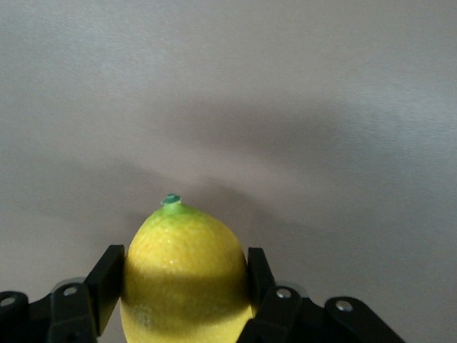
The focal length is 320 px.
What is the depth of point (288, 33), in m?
0.18
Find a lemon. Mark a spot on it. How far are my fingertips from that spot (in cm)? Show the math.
Where the fingertips would meet: at (185, 270), depth ~ 16.4 cm
Lemon: at (185, 293), depth ~ 12.6 cm
Ahead = object depth - fingertip depth = 12.6 - 16.4 = -3.8 cm
Right of the fingertips ~ 0.2 cm
Down from the fingertips ~ -0.5 cm
Distance = sqrt(ahead**2 + right**2 + down**2) = sqrt((-3.8)**2 + 0.2**2 + (-0.5)**2) = 3.8 cm
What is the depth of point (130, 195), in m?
0.21
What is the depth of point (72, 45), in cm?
19.1
